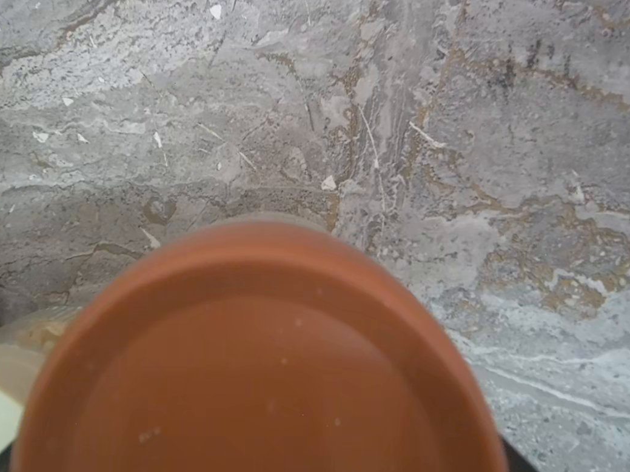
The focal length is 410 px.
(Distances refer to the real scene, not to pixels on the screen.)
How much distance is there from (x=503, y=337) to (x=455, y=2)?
13.5 centimetres

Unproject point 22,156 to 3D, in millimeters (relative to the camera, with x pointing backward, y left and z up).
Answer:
(-167, 134, 34)

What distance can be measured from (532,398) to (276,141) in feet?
0.485

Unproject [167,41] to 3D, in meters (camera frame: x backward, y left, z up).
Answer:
(-0.168, 0.066, 0.082)

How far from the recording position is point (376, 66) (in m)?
0.176

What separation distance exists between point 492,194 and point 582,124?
0.046m

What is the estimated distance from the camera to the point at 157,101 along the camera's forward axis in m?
0.170

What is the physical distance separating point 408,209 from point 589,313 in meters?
0.084

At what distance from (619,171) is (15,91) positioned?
0.266m

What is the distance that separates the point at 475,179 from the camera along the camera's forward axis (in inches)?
7.17

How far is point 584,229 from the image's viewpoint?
0.187 meters

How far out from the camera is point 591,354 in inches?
7.51

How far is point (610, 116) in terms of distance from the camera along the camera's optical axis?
0.603 ft

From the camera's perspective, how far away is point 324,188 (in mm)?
178

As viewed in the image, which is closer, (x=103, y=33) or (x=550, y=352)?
(x=103, y=33)

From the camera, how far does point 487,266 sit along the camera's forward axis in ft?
0.608

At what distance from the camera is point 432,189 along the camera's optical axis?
0.181 m

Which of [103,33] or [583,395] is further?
[583,395]

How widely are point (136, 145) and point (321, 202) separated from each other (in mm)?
86

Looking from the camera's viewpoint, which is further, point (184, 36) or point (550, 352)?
point (550, 352)

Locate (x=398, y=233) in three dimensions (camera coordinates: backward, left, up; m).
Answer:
(-0.182, -0.034, 0.002)
